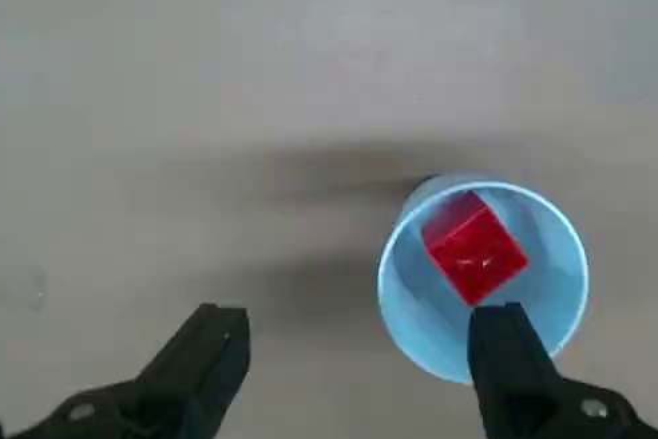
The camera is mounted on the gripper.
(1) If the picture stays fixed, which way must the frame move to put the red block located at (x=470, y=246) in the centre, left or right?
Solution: right
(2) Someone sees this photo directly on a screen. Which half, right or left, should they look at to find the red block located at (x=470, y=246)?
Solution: right
